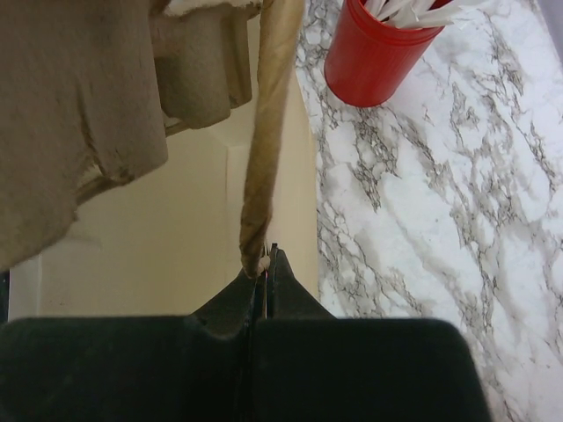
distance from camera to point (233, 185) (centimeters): 40
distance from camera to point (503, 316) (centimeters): 44
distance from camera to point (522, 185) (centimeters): 47
